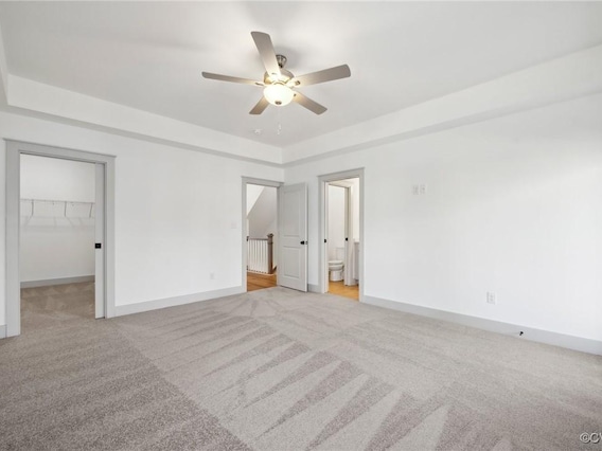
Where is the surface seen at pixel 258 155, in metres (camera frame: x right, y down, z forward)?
(-0.77, -1.27, 5.16)

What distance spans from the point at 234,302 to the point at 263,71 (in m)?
3.30

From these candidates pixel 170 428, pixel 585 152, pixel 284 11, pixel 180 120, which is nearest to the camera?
pixel 170 428

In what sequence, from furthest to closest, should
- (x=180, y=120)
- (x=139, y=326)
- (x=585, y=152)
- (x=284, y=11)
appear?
(x=180, y=120) → (x=139, y=326) → (x=585, y=152) → (x=284, y=11)

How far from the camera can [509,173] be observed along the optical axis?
310 centimetres

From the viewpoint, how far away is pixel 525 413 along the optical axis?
1801 mm

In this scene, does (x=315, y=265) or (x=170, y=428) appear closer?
(x=170, y=428)

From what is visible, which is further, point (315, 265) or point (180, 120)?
point (315, 265)

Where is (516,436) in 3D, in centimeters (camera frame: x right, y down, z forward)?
(124, 121, 161)

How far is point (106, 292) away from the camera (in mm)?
3785

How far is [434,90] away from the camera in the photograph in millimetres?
3160

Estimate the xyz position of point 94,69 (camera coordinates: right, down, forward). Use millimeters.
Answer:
(-2003, -1521, 2824)

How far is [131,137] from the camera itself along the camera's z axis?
395 cm

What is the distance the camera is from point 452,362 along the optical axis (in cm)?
248

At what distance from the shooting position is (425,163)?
380cm

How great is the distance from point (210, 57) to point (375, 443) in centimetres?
316

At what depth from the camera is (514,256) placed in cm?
307

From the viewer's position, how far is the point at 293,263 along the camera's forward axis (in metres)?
5.54

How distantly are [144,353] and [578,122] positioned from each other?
15.5 feet

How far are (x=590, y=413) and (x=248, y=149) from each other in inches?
195

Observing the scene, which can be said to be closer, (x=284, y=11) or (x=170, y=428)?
(x=170, y=428)

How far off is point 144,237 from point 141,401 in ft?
8.60

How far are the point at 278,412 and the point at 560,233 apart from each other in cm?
312
